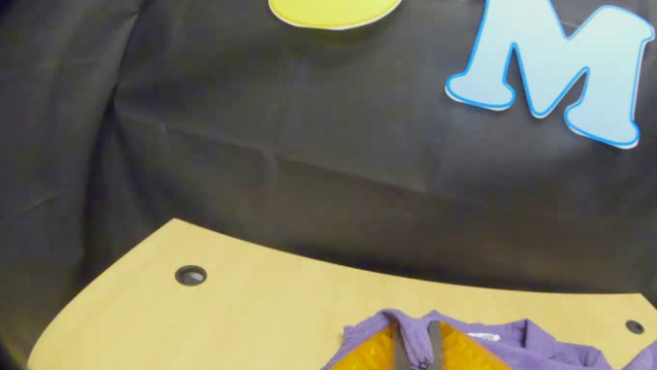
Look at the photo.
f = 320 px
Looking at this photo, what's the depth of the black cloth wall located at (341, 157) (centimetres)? 57.2 cm
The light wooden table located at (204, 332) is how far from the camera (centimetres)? 37.2 cm
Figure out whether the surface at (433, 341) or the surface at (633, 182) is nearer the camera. the surface at (433, 341)
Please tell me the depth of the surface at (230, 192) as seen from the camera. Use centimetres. 68.7 cm
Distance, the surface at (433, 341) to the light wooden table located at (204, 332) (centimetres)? 38.4 cm
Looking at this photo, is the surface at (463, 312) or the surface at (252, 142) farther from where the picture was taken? the surface at (252, 142)
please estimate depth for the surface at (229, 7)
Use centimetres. 62.2 cm
